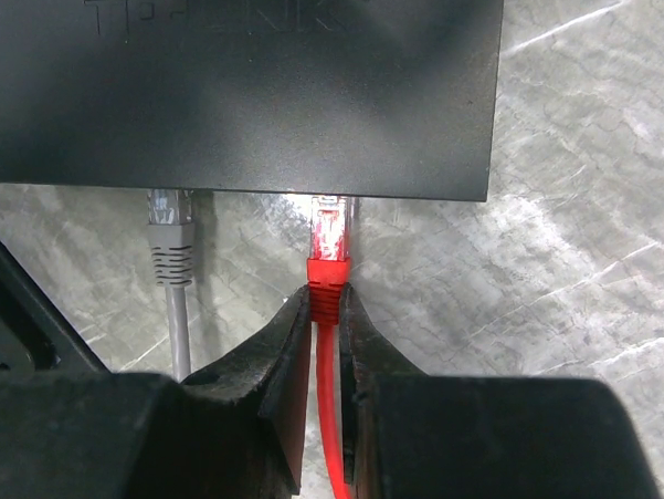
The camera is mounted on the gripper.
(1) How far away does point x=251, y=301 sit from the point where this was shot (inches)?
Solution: Looks like 6.4 in.
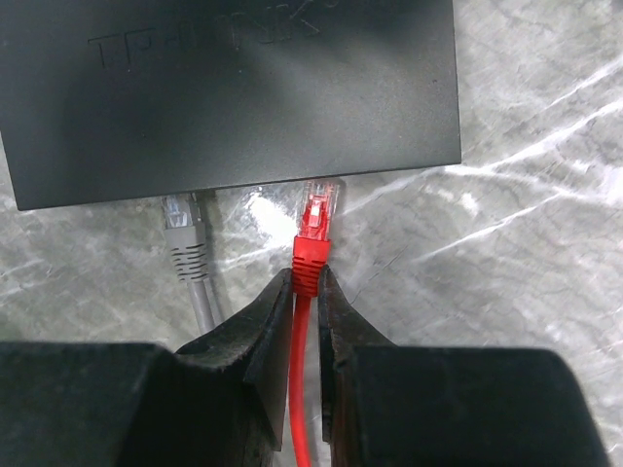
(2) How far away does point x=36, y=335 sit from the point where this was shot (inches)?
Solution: Looks like 7.0 in.
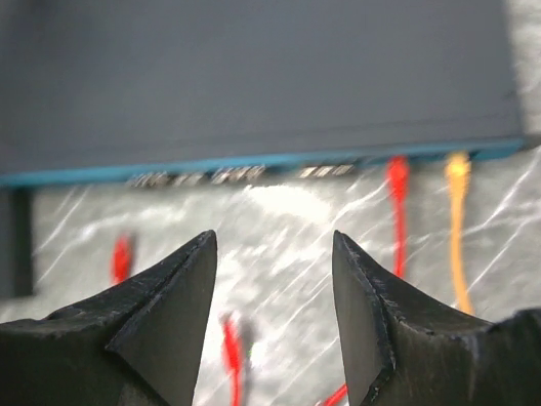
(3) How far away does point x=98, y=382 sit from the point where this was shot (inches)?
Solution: Looks like 2.5 in.
